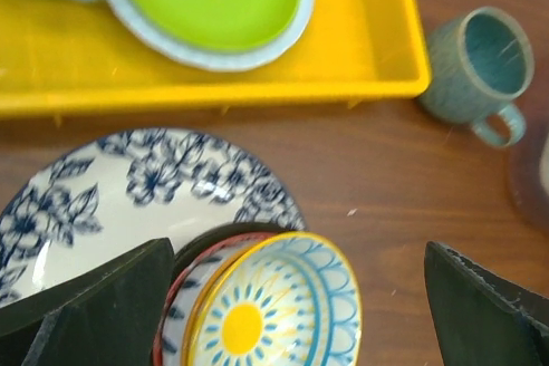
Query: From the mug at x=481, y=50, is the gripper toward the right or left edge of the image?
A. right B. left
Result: B
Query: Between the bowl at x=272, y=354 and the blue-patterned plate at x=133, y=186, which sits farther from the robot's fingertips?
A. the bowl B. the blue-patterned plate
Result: B
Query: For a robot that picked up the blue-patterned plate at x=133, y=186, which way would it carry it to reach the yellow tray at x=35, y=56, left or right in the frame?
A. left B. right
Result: A
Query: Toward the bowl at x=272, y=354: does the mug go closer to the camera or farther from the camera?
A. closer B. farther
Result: A
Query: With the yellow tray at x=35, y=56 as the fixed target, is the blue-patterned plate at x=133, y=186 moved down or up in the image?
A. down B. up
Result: B
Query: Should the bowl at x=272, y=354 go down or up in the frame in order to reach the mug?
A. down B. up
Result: B
